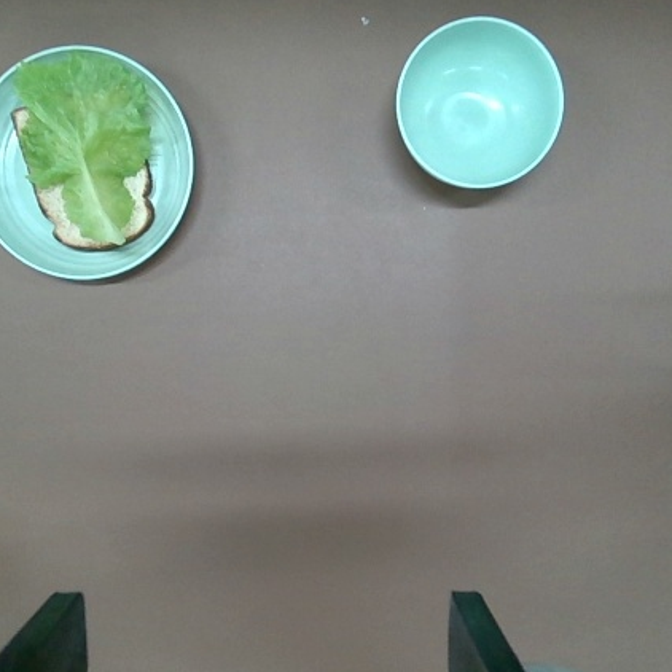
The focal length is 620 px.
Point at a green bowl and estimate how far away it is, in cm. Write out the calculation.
Position in the image: (481, 91)
Opposite edges: (480, 16), (480, 187)
Size in the image = 187 - 16 = 171 px
Physical size ≈ 13.4 cm
Depth = focal length × physical size / size in the image = 620 × 13.4 / 171 = 48.6 cm
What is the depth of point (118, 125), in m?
0.52
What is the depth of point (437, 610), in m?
0.58
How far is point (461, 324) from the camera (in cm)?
56.3
